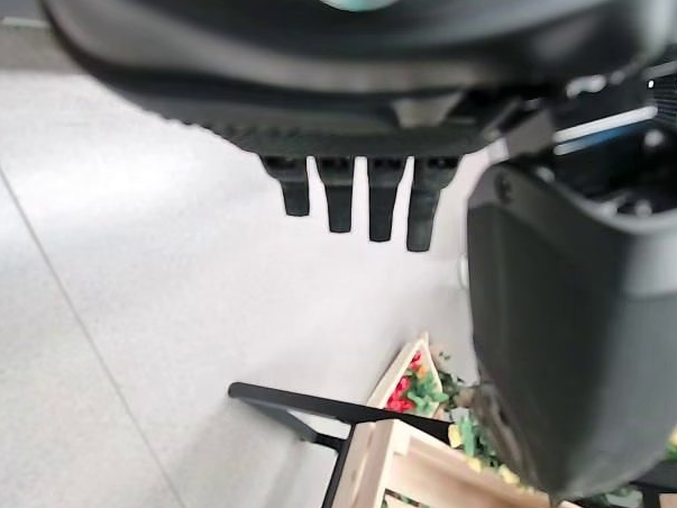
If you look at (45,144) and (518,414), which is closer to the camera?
(518,414)

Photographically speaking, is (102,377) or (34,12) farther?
(102,377)

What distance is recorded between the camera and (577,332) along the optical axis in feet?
0.190

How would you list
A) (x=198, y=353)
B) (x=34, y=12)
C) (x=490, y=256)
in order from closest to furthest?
(x=490, y=256), (x=34, y=12), (x=198, y=353)

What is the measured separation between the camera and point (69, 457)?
474mm

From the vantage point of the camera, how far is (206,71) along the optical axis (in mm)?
56

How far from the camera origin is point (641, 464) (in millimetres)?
67

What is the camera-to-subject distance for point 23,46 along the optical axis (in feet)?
1.605

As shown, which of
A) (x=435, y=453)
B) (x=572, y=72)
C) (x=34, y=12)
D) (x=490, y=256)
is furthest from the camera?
(x=435, y=453)

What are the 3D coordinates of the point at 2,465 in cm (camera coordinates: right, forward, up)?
(-41.0, 41.7, -25.9)

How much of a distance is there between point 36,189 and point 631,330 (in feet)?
2.102

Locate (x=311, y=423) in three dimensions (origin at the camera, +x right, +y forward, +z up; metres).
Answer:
(-0.072, 0.912, -0.459)

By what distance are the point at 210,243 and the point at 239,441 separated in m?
0.414

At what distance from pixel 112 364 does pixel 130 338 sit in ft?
0.144

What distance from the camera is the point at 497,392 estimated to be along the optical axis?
8.2cm

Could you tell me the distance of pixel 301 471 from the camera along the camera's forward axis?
0.839 meters

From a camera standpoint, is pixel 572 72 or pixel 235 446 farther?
pixel 235 446

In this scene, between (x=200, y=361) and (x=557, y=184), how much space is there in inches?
27.79

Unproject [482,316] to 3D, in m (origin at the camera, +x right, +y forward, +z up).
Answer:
(0.036, 0.084, -0.016)

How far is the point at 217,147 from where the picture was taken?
75.9cm

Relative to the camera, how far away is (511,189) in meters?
0.066

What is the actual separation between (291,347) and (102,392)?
0.421 m

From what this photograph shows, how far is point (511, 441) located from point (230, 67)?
0.102 m
